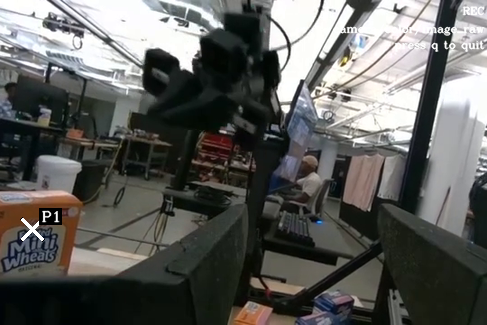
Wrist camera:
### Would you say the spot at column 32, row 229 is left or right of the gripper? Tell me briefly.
Measured against the claw, the spot at column 32, row 229 lies left.

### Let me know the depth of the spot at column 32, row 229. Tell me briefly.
In camera coordinates, the spot at column 32, row 229 has a depth of 278 mm.

